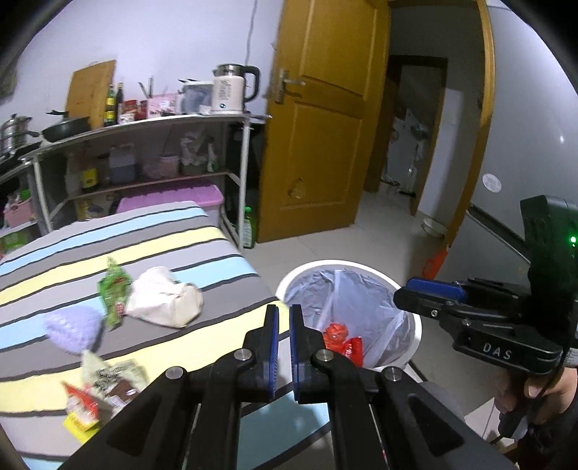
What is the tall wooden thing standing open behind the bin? A door.
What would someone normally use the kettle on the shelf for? It is normally used for boiling water.
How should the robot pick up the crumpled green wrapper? Pinch it gently from above.
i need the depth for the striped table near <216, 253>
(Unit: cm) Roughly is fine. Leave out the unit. 33
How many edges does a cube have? Twelve edges.
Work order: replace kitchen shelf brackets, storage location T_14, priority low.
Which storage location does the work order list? The work order lists storage location T_14.
